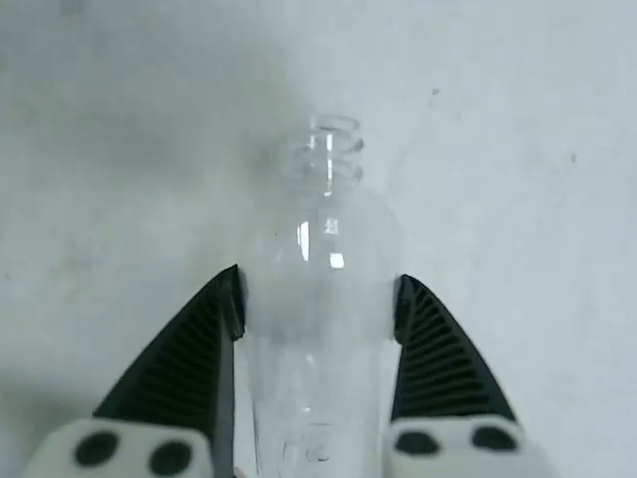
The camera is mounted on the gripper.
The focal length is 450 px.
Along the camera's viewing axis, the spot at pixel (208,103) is 0.140m out.
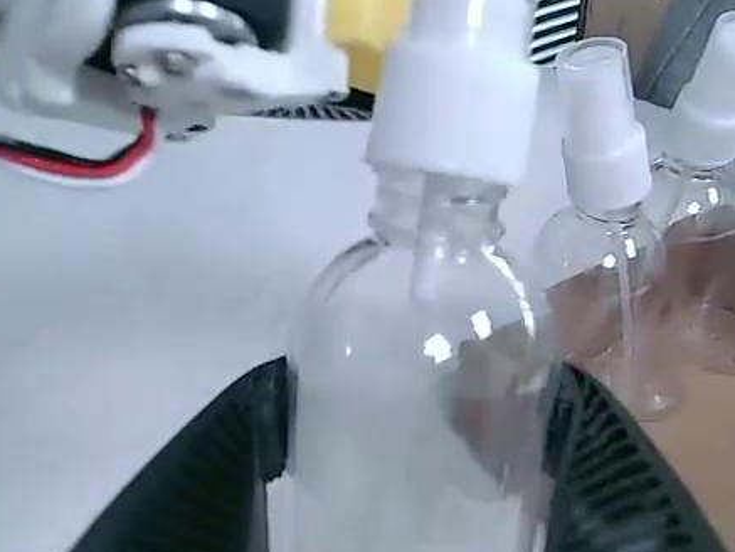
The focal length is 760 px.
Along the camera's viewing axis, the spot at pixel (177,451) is 0.108m out.
